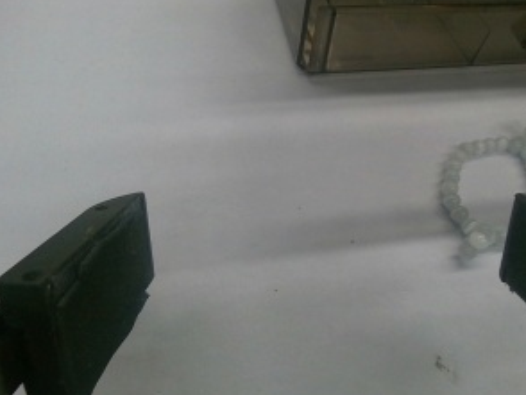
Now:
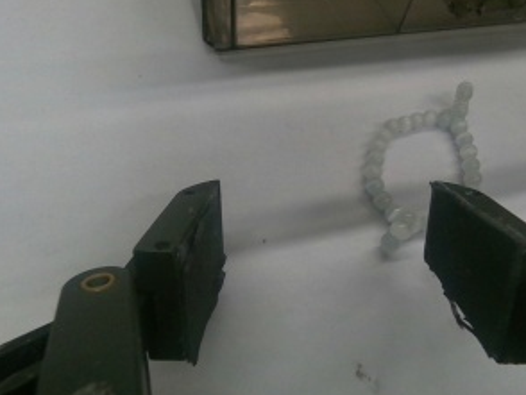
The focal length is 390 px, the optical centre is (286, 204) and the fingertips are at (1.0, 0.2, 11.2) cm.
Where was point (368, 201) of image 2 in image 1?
[445, 214]
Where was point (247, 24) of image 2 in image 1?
[337, 51]
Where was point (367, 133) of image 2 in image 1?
[443, 153]
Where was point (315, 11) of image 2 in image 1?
[396, 42]
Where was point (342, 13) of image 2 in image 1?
[421, 45]
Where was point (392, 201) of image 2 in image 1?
[468, 214]
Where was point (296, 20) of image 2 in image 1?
[378, 49]
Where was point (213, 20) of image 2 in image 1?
[310, 46]
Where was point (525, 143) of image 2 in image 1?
out of view
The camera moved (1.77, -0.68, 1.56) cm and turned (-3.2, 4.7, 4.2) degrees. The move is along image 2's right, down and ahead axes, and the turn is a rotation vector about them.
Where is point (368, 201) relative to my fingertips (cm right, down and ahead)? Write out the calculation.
Same point in image 1: (445, 214)
Lens distortion: small
Without the rotation = (445, 214) rotated by (3.2, -4.7, -4.2) degrees = (408, 182)
Disparity in x = 408 − 368 = 40 px
Pixels from centre = 408 − 286 = 122 px
Depth = (focal length × move right − pixels from centre × move ahead) ÷ disparity = (390 × 1.77 − 122 × 1.56) ÷ 40 = (690.3 − 190.32) ÷ 40 = 499.98 ÷ 40 = 12.5 cm
Right of the camera = (x − centre x) × depth ÷ focal length = (368 − 286) × 12.5 ÷ 390 = 2.6 cm
Down from the camera = (y − centre y) × depth ÷ focal length = (201 − 204) × 12.5 ÷ 390 = -0.1 cm
Offset = (right, down, depth) − fingertips = (2.6, -0.1, 12.5) − (1.0, 0.2, 11.2) = (1.6, -0.3, 1.3) cm
Would the fingertips close on that exact spot? maybe
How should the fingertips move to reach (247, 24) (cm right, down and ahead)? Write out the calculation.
Same point in image 1: (337, 51)
Lens distortion: small
Without the rotation = (337, 51) rotated by (3.2, -4.7, -4.2) degrees = (293, 24)
Disparity in x = 293 − 247 = 46 px
Pixels from centre = 293 − 286 = 7 px
Depth = (focal length × move right − pixels from centre × move ahead) ÷ disparity = (390 × 1.77 − 7 × 1.56) ÷ 46 = (690.3 − 10.92) ÷ 46 = 679.38 ÷ 46 = 14.8 cm
Right of the camera = (x − centre x) × depth ÷ focal length = (247 − 286) × 14.8 ÷ 390 = -1.5 cm
Down from the camera = (y − centre y) × depth ÷ focal length = (24 − 204) × 14.8 ÷ 390 = -6.8 cm
Offset = (right, down, depth) − fingertips = (-1.5, -6.8, 14.8) − (1.0, 0.2, 11.2) = (-2.5, -7.0, 3.6) cm
Would the fingertips close on that exact spot? no
